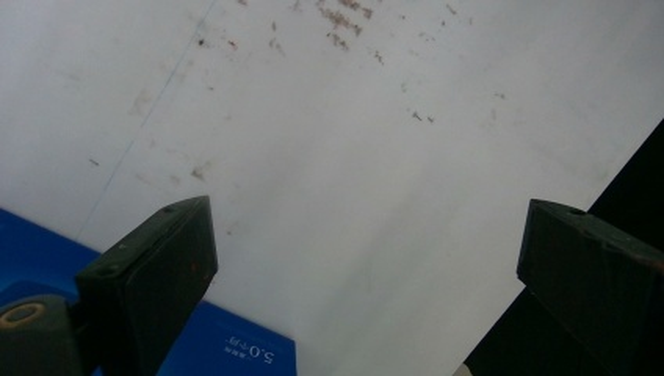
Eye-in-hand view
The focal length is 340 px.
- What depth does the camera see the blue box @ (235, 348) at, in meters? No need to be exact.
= 0.20
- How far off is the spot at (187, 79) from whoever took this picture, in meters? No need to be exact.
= 0.19
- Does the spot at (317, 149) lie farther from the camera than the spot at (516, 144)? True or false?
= false
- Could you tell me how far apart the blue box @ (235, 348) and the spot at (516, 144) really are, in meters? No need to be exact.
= 0.24
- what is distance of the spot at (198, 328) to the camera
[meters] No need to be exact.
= 0.20
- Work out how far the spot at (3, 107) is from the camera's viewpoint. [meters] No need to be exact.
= 0.17
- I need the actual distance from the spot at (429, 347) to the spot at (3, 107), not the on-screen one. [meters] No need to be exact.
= 0.32
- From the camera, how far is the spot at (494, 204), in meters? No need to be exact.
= 0.26
